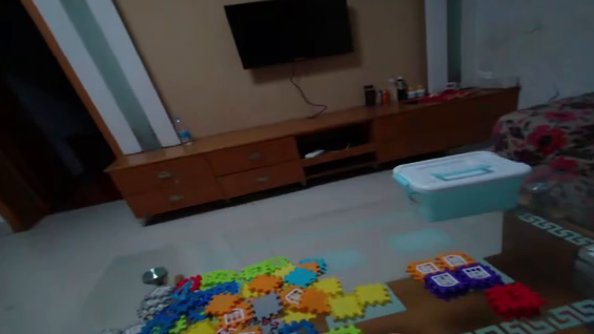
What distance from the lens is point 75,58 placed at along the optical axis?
1.828 m

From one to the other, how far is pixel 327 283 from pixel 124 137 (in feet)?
6.614

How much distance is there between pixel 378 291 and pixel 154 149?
2057 millimetres

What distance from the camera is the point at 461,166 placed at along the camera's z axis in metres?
0.778

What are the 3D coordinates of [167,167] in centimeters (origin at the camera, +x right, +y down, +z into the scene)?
(-72.5, 0.9, 187.3)

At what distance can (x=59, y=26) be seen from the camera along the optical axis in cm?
174.1

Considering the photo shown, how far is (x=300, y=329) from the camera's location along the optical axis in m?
0.457

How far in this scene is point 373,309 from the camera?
0.485 m

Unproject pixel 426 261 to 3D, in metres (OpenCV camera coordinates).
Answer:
(0.233, 0.226, 0.577)

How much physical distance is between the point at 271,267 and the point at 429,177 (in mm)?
424

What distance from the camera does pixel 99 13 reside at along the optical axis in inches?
69.38

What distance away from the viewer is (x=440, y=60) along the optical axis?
8.221ft

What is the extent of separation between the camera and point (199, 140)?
2.247m

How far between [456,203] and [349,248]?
0.539 meters

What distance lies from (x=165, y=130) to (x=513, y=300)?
6.991ft

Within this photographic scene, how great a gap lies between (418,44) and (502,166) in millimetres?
2154

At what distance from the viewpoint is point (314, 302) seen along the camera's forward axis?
50.5cm

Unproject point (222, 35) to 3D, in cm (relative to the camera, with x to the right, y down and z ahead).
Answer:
(-42.7, -99.6, 203.4)
